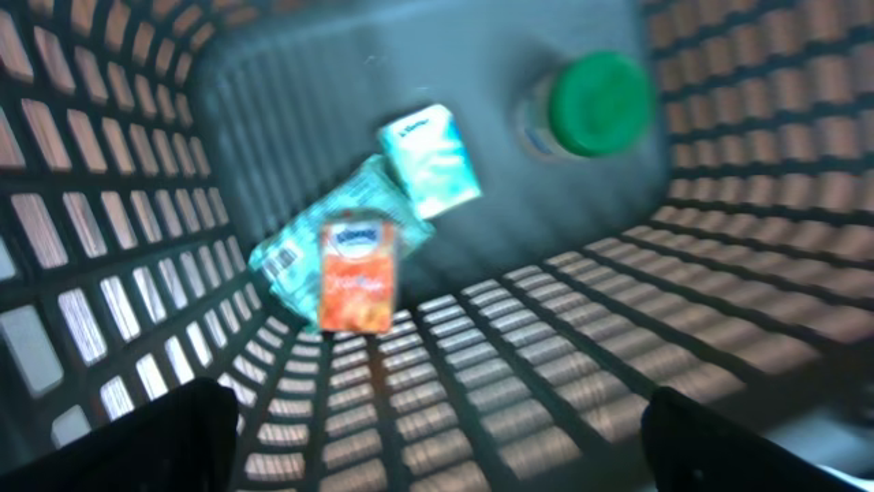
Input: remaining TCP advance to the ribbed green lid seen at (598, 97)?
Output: roughly 22.9 cm
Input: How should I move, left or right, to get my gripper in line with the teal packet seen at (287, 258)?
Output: left
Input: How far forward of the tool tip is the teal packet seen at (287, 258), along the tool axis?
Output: roughly 21.5 cm
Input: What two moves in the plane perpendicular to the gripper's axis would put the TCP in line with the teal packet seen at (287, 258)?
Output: left by 11.0 cm; down by 7.7 cm
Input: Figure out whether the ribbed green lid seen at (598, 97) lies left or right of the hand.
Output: right
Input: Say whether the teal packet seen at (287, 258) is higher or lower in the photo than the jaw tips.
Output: higher
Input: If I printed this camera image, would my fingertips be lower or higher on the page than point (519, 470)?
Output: higher
